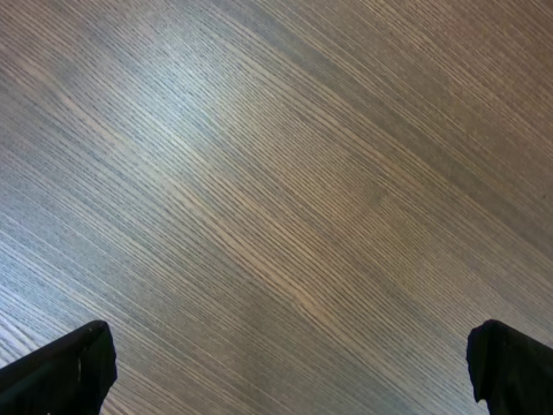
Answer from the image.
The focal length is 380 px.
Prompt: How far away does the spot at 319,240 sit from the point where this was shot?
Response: 24.9 cm

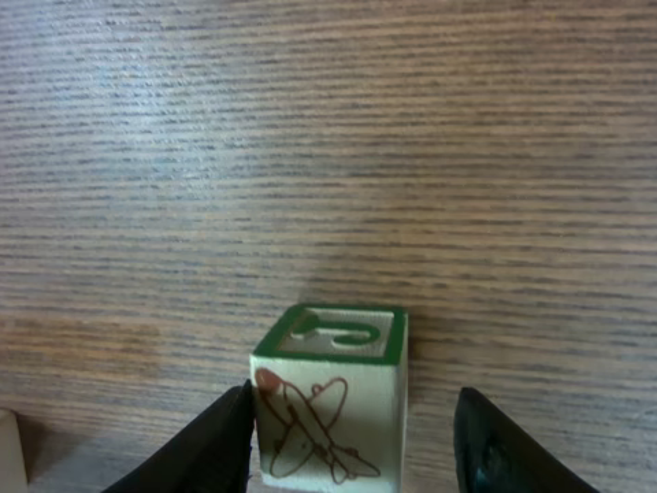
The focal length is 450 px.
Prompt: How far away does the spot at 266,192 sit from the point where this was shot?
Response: 11.1 cm

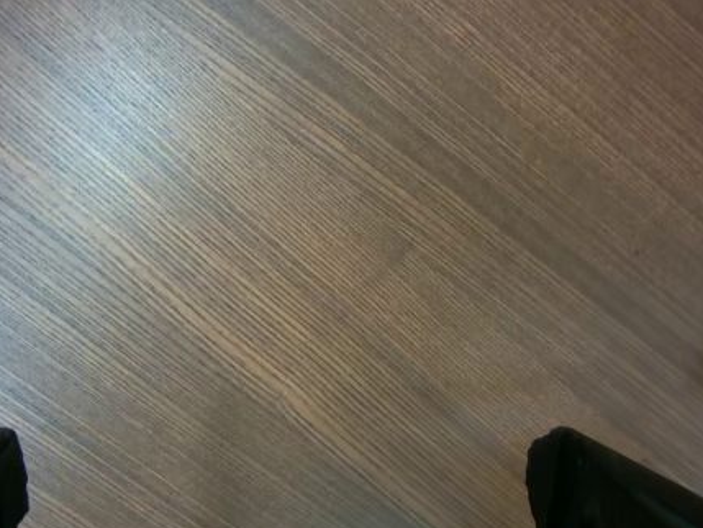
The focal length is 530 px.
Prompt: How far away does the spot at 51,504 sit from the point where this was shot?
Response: 22.5 cm

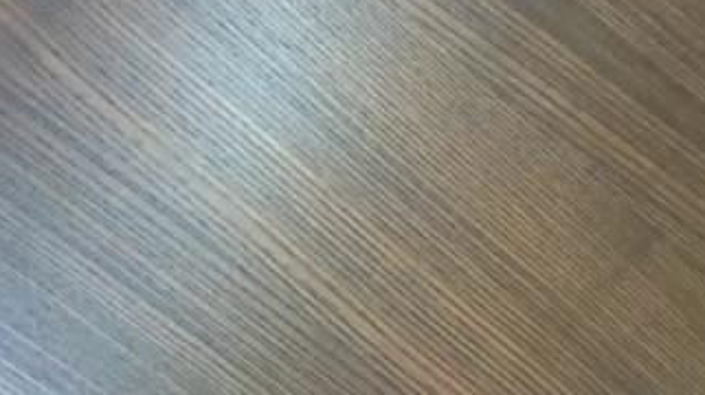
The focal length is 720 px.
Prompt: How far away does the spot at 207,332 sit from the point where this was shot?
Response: 25.0 cm

